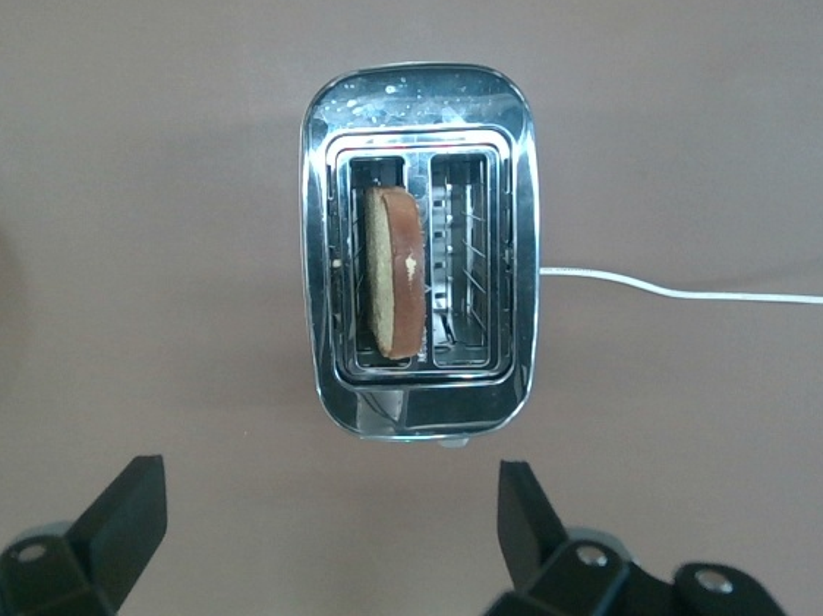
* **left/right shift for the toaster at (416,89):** 3.8 cm right
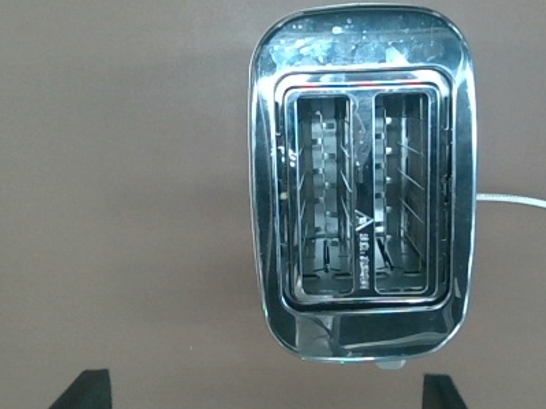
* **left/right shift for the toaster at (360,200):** 5.0 cm right
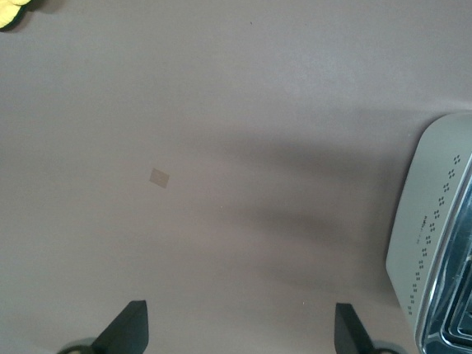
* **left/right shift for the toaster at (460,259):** 17.9 cm right
